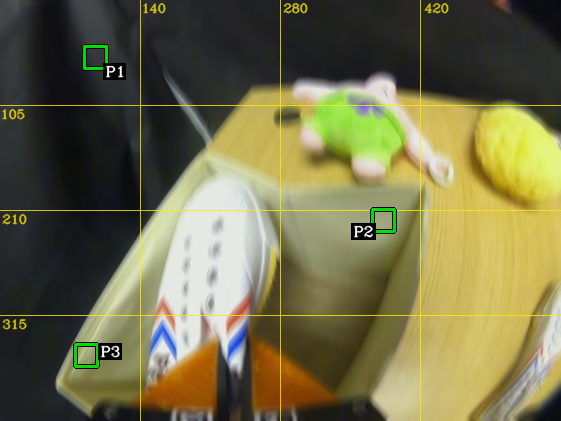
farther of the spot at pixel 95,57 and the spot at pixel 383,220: spot at pixel 95,57
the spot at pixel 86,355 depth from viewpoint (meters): 0.132
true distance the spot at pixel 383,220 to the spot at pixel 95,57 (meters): 0.842
